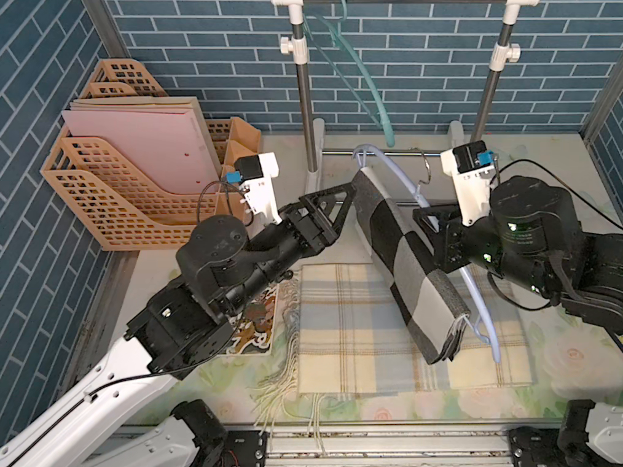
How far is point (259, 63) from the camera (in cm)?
109.7
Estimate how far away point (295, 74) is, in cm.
86.6
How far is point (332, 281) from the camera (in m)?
0.945
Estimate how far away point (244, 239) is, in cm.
45.0
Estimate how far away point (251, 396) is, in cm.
81.6
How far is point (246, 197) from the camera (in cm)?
54.9
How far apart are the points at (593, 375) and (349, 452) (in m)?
0.467
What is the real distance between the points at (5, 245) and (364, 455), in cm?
68.1
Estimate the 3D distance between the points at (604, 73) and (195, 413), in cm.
114.8
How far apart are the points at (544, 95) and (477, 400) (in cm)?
76.3
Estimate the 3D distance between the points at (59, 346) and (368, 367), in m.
0.591
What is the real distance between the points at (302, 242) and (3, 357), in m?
0.577
